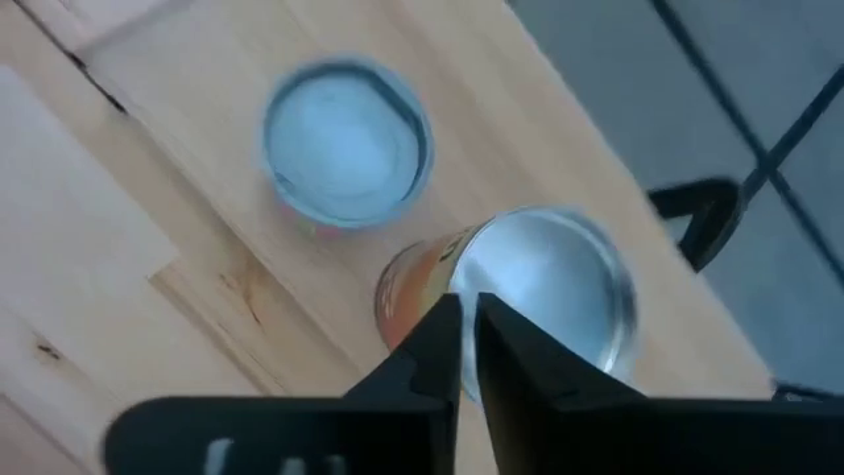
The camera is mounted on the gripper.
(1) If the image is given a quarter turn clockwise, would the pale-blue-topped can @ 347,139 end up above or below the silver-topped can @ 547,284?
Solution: above
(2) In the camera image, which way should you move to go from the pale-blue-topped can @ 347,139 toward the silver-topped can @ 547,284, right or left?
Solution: right
